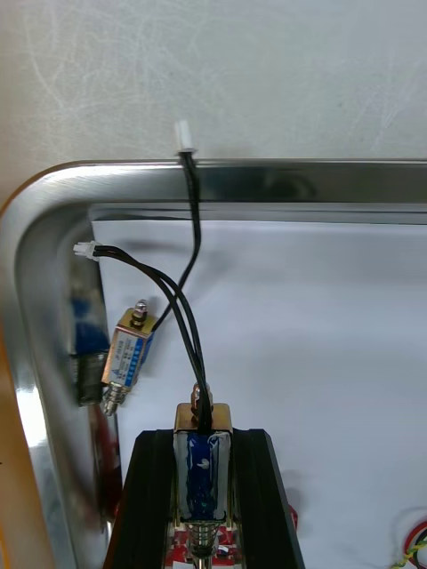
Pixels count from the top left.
Between point (206, 260) and point (342, 501), what's closest to the camera?
point (206, 260)
camera distance: point (34, 301) less than point (44, 468)? Reply YES or NO.
YES.
What is the distance between the camera and point (26, 316)? (in centimetres) No need to be exact. Just the number.
12
Does the gap between the lens and point (146, 122) exceed 30cm? Reply YES or NO.
NO.
I'd like the distance from the camera to point (131, 259). (in centimetres) No need to be exact. Just the number.
14
